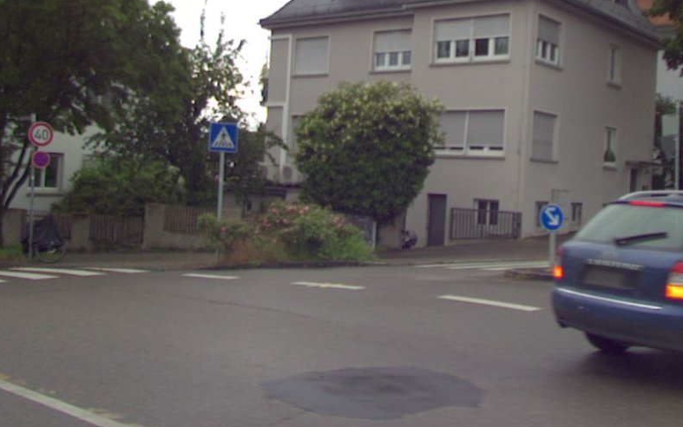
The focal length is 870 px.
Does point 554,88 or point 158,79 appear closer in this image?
point 158,79

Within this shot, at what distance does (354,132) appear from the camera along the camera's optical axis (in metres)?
24.3

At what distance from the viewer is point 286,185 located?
114ft

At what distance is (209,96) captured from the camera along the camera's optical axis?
27429mm

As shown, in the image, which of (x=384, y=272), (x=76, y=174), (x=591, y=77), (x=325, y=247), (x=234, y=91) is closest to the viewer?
(x=384, y=272)

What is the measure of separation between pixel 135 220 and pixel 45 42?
6570 millimetres

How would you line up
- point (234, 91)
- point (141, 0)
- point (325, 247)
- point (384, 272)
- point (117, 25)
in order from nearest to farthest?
point (384, 272) → point (325, 247) → point (141, 0) → point (117, 25) → point (234, 91)

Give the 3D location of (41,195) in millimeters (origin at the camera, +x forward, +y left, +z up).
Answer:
(31698, 10953, 630)

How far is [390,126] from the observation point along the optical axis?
24.3 m

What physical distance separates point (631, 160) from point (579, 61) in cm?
553

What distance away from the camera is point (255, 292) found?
12421mm

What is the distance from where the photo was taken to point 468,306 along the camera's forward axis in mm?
10589

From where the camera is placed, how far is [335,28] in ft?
110

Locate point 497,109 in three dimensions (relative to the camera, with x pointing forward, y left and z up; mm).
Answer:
(27799, -5041, 3263)

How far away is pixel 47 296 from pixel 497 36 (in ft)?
62.7

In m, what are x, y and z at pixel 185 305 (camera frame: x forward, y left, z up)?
(11.17, 2.00, -1.13)

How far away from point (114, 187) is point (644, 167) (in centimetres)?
2044

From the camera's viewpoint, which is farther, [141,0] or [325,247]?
[141,0]

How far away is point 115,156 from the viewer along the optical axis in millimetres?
29420

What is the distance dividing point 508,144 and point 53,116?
1373 centimetres

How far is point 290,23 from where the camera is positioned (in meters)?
34.6

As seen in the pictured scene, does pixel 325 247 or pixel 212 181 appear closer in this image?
pixel 325 247

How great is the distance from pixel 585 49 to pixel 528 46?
4.07 metres
